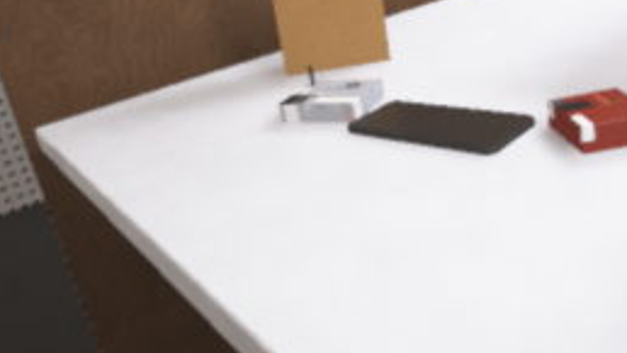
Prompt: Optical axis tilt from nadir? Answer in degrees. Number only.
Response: 67

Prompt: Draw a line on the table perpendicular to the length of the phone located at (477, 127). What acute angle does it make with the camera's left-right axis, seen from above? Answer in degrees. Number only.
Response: 41

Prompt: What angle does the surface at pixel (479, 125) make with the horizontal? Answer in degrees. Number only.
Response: 0

